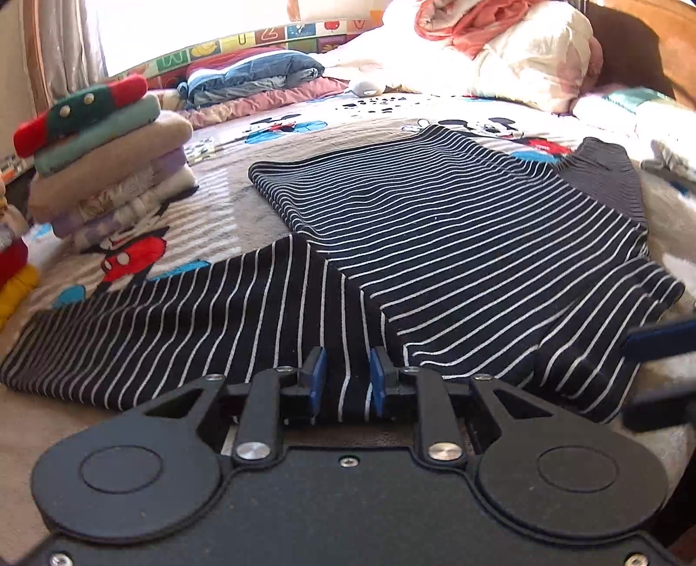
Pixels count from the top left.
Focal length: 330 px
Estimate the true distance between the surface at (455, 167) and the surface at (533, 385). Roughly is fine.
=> 11 inches
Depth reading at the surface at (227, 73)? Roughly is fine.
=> 40 inches
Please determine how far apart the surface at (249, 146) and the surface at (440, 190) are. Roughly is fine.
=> 18 inches
